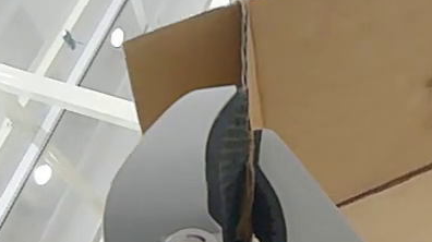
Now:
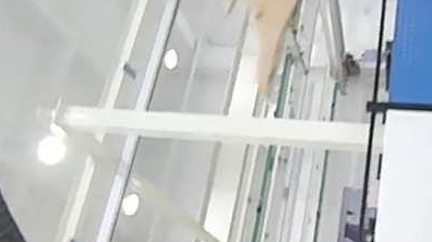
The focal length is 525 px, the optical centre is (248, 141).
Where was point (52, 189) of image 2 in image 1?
out of view
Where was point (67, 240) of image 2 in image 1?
out of view
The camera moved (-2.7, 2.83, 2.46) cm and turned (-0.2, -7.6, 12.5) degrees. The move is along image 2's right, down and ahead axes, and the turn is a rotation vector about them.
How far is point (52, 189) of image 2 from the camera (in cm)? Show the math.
In image 1: out of view, so can't triangulate
Estimated depth ≈ 450.8 cm
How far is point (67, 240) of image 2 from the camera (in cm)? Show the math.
In image 1: out of view, so can't triangulate
Estimated depth ≈ 417.4 cm
